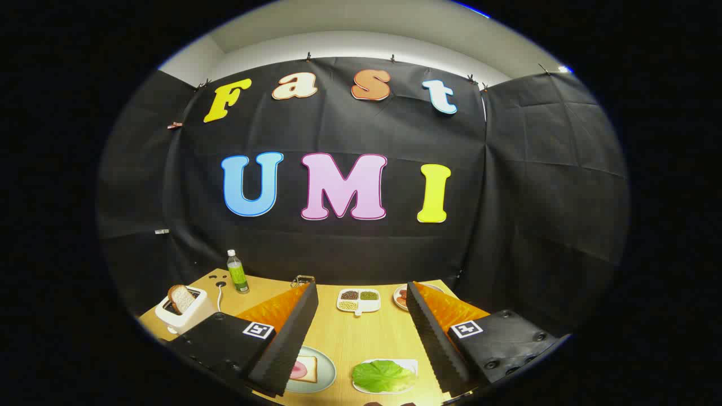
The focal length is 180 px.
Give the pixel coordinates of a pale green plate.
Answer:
(326, 365)

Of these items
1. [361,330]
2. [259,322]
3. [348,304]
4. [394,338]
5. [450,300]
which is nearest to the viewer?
[259,322]

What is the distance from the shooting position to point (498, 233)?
78.2cm

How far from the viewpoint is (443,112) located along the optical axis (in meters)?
0.790

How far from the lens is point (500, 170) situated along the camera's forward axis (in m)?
0.774

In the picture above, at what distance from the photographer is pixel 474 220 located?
2.889 ft

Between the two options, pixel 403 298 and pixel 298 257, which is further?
pixel 298 257

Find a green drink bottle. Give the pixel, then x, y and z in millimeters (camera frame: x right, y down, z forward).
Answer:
(237, 272), at (-491, 269, 545)

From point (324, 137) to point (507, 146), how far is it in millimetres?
945

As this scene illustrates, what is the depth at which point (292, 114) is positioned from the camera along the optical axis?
70.4 cm

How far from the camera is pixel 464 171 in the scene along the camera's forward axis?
83.7 centimetres

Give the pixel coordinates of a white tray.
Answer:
[410,364]

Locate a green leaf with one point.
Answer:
(383, 376)

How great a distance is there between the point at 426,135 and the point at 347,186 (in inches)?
18.88

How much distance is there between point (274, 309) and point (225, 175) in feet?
2.939

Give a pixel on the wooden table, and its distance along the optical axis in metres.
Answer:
(350,332), 0.445 metres

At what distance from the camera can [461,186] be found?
2.771ft

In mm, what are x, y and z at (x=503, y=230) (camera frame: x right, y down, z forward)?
(709, 116, 758)

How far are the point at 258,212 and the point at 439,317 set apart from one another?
83.6 centimetres

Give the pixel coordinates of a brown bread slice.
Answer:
(180, 298)

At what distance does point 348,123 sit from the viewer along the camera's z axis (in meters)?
0.743

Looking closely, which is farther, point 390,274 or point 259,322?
point 390,274

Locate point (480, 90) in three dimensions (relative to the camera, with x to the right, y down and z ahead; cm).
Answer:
(76.6, -92.7, 79.4)
